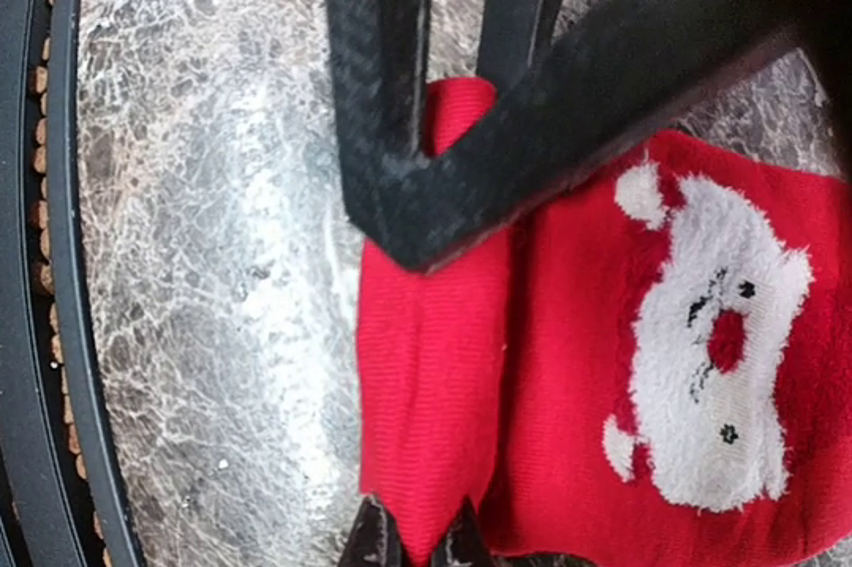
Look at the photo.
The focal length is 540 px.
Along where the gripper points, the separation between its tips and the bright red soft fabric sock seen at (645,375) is 2.3 cm.
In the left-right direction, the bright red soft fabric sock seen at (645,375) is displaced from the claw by 4.3 cm to the right.
